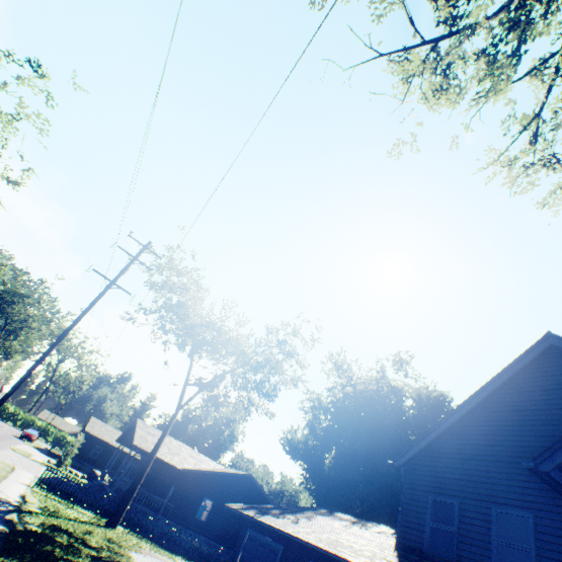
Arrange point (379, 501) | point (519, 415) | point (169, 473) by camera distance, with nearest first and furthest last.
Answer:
point (519, 415)
point (169, 473)
point (379, 501)

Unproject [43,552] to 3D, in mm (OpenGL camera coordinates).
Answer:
(-7382, -8441, -9763)

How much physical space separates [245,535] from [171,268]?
55.6ft

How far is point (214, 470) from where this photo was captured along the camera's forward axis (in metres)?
27.8

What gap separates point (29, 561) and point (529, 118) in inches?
764

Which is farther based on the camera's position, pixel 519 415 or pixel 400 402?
pixel 400 402

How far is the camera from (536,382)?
10.3 metres

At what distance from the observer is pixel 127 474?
47.9m

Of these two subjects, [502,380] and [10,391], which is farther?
[10,391]

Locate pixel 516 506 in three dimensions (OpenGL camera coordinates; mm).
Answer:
(6401, -6156, -8651)

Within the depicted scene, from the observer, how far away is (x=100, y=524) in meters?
17.7

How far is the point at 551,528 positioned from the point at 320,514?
1262 centimetres

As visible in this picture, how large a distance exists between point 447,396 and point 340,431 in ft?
46.9

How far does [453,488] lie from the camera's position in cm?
1019

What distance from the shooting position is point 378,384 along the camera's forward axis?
42.6m

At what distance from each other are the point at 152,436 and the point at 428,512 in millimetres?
25802

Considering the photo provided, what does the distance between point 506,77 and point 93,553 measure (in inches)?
802

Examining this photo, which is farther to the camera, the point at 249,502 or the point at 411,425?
the point at 411,425

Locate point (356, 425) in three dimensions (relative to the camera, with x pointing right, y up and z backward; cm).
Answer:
(917, -1763, -3873)

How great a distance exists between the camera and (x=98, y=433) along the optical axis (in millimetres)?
47605

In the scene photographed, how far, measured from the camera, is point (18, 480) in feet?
58.5

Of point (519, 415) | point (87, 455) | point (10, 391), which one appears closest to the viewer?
point (519, 415)

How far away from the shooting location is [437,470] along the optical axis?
10949 millimetres
